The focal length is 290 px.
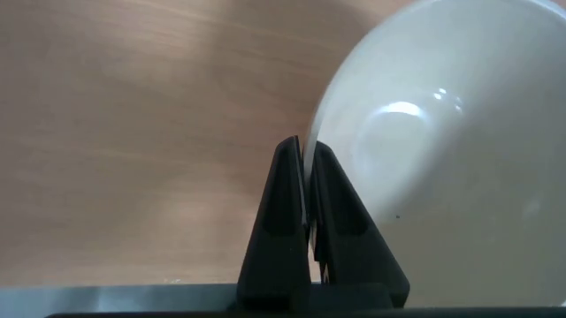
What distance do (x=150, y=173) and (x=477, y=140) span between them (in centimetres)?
18.7

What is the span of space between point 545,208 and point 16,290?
0.264 meters

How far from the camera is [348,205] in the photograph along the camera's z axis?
0.286 ft

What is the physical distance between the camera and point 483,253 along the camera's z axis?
0.156m

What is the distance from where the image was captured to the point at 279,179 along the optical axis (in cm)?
9.4

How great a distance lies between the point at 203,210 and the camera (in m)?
0.158

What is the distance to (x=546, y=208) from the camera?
148 mm

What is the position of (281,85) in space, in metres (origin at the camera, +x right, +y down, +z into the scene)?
(0.000, -0.046, 0.170)

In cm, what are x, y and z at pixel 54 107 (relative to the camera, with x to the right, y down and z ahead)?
(-11.0, -2.7, 13.9)

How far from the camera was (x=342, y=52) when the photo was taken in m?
0.180

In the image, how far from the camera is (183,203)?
155 mm

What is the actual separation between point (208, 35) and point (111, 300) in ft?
0.484

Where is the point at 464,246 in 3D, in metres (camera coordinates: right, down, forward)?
(0.104, 0.048, 0.161)

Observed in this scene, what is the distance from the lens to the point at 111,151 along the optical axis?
0.146m

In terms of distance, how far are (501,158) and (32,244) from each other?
0.250m

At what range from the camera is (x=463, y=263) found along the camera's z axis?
156 mm

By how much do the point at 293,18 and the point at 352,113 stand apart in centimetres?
6.8

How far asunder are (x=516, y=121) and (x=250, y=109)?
14.7cm
